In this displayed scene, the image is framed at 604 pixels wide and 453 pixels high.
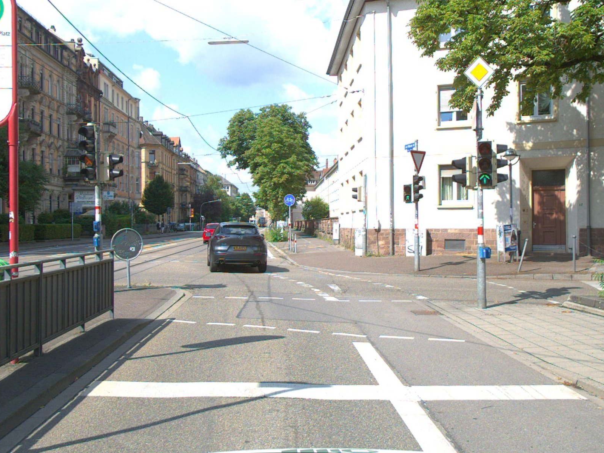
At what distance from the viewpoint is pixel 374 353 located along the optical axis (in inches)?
299

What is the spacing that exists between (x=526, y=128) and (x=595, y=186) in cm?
316

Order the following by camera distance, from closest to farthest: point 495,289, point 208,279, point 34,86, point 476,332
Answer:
point 476,332
point 495,289
point 208,279
point 34,86

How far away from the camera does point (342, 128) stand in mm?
34594

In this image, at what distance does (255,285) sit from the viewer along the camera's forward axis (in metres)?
15.0

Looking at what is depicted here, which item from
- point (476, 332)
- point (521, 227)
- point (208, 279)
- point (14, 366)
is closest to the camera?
point (14, 366)

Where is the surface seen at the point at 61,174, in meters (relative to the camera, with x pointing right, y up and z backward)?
(-24.96, 5.15, -62.98)

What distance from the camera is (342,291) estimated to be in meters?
14.5

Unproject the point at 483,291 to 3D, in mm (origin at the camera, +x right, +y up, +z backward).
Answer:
(4127, -1407, -13894)

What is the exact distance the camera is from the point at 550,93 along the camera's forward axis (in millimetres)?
19275

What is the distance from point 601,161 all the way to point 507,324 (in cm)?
1483

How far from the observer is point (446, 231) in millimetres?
24141

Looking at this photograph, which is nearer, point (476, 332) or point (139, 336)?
point (139, 336)

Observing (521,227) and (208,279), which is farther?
(521,227)

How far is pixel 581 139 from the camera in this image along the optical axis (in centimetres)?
2218

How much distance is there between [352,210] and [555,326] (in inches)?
830

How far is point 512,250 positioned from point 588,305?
10.3m

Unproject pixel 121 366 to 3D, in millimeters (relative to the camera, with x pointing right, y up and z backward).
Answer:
(-1930, -1429, -6509)

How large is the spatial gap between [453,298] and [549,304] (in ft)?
6.45

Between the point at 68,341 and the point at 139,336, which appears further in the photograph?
the point at 139,336

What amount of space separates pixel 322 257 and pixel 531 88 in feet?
37.3

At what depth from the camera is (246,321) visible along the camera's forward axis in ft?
32.1

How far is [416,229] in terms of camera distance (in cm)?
1981
